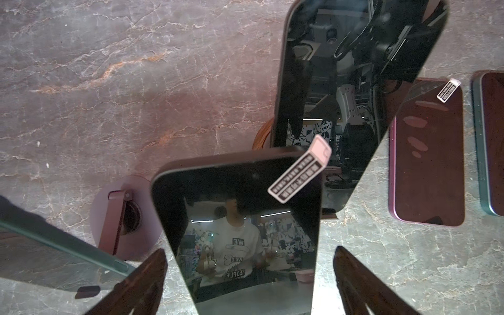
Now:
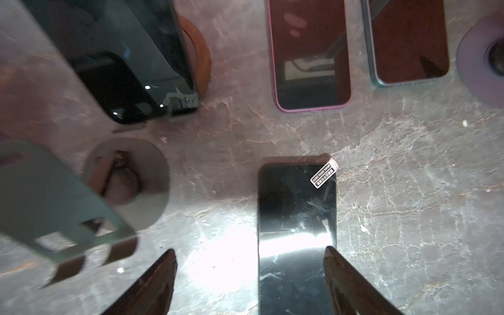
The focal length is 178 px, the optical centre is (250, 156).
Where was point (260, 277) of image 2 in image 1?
out of view
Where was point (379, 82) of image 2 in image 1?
[491, 210]
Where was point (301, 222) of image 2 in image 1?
out of view
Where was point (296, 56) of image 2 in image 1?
[416, 174]
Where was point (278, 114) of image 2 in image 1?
[391, 218]
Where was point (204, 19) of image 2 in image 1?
hidden
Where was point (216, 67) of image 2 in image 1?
hidden
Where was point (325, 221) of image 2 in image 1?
out of view
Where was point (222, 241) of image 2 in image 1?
out of view
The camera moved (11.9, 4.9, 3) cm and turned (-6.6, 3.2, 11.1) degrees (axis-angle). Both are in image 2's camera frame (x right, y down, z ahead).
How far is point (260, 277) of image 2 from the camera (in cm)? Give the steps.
Same point in image 1: out of view, so can't triangulate
Estimated depth ≈ 16.7 cm
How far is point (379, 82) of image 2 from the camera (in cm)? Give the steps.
Same point in image 1: (491, 210)
Lens distortion: small
With the camera's turn undone = (491, 210) rotated by (6.6, -3.2, -11.1) degrees = (466, 143)
Disparity in x = 466 - 379 = 87 px
Pixels from centre = 466 - 250 = 216 px
Depth = (focal length * move right - pixels from centre * move ahead) / disparity = (178 * 11.9 - 216 * 3) / 87 = (2118.2 - 648) / 87 = 1470.2 / 87 = 16.9 cm
